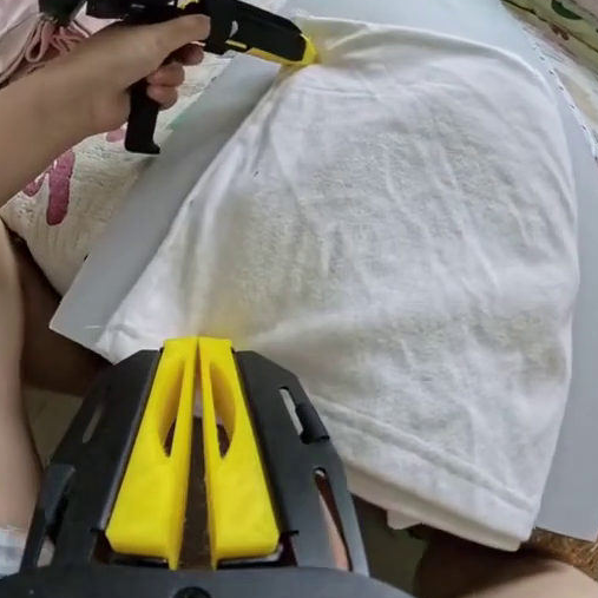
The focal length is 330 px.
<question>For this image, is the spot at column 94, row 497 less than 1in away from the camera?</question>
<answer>no</answer>
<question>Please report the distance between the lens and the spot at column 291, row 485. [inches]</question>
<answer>2.6in</answer>
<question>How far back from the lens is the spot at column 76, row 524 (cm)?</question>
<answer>4.5cm</answer>
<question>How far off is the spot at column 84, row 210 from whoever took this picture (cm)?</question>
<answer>26.0cm</answer>
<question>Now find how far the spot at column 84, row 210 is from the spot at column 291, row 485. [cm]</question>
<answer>30.2cm</answer>
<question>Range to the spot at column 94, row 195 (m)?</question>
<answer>0.263m</answer>
